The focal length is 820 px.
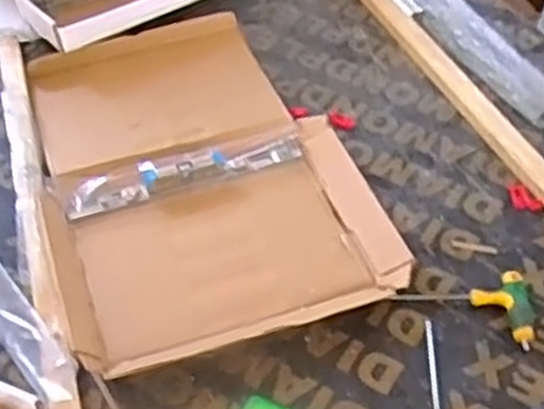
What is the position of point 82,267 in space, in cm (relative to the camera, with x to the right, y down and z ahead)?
(-17.3, 5.7, 74.1)

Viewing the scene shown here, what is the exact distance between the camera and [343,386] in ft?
2.227

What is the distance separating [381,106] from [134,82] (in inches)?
10.64

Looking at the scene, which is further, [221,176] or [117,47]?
[117,47]

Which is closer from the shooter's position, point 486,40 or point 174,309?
point 174,309

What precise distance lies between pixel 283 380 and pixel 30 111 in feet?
1.324

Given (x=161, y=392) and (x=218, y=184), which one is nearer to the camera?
(x=161, y=392)

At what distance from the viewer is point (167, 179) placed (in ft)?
2.706

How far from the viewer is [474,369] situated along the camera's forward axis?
69.2cm

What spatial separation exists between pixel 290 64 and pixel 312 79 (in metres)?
0.034

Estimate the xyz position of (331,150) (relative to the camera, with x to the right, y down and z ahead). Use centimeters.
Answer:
(6.0, -5.4, 83.4)

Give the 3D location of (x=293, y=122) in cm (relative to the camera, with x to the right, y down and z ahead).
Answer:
(2.2, -8.4, 85.1)

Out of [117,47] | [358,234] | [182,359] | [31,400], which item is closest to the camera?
[31,400]

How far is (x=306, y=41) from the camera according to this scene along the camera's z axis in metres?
0.985

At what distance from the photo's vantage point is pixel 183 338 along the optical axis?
70.3cm

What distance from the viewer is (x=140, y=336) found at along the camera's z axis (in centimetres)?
69.9

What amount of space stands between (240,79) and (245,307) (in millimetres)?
291

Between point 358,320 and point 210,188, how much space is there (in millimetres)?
209

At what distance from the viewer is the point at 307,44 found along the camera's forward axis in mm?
983

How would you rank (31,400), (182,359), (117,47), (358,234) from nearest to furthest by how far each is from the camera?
(31,400) → (182,359) → (358,234) → (117,47)

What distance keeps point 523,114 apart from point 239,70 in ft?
1.006

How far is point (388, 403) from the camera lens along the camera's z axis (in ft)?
2.191

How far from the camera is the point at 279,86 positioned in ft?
3.016
